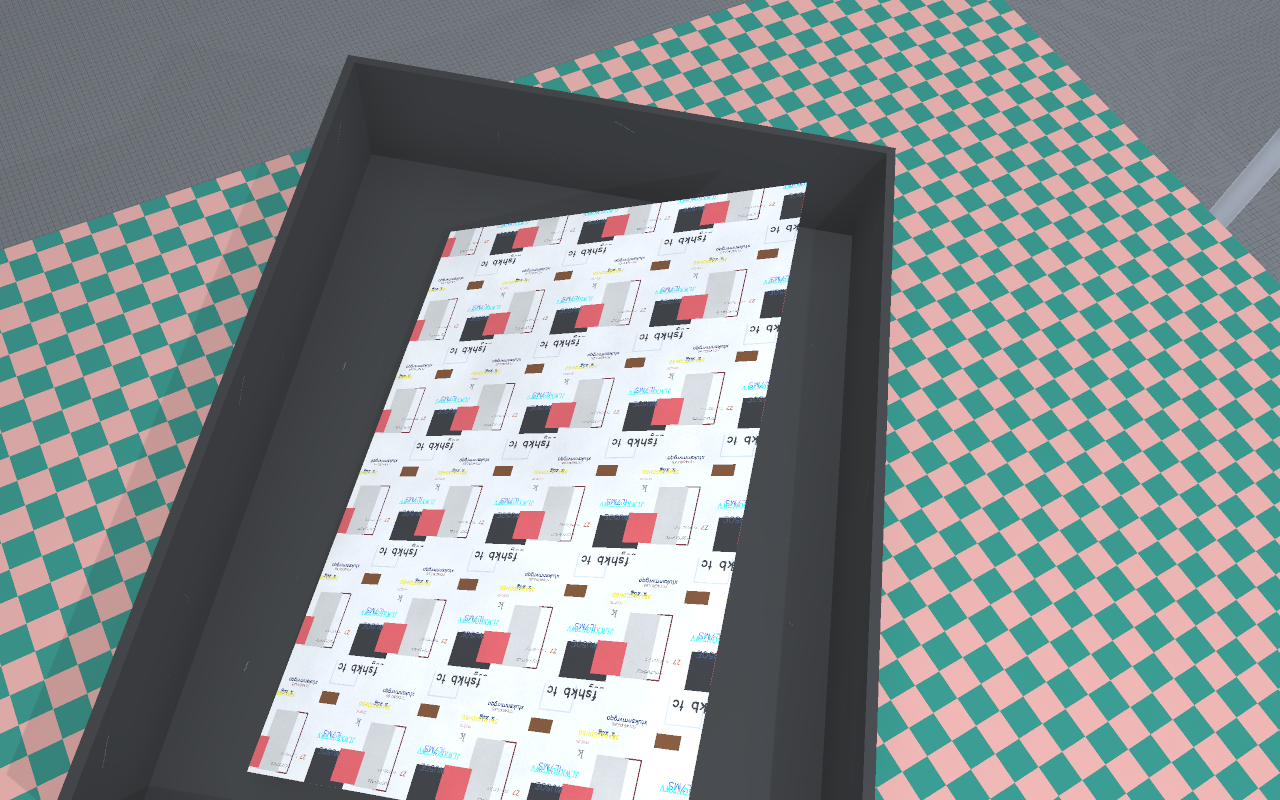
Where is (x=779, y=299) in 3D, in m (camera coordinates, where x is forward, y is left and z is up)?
(0.479, -0.061, 0.044)

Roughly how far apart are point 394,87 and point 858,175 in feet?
0.854

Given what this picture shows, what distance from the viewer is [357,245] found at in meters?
0.614

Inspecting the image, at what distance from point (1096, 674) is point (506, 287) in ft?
1.153

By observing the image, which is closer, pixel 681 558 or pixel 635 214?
pixel 681 558

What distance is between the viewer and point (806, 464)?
57.1 centimetres

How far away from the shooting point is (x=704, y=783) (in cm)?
48.7

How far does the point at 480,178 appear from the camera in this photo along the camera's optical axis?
25.39 inches

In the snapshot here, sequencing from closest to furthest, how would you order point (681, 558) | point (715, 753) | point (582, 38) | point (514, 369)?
point (681, 558)
point (715, 753)
point (514, 369)
point (582, 38)

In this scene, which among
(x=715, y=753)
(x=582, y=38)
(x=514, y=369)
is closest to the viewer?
(x=715, y=753)

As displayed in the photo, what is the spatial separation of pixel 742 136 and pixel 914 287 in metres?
0.139

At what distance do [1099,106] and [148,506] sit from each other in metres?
0.631

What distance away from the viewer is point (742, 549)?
0.544 m

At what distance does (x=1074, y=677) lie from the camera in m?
0.530

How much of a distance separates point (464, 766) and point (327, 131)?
1.065 ft

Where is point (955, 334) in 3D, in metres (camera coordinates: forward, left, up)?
(0.624, -0.181, 0.038)

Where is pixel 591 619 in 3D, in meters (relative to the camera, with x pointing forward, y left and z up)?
(0.435, 0.019, -0.088)

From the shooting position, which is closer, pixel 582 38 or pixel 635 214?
pixel 635 214

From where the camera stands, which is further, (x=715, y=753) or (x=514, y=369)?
(x=514, y=369)

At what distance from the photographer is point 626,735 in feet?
1.321

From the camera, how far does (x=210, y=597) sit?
0.503 meters

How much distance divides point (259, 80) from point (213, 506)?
127.7 centimetres

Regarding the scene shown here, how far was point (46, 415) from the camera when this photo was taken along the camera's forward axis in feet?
1.802
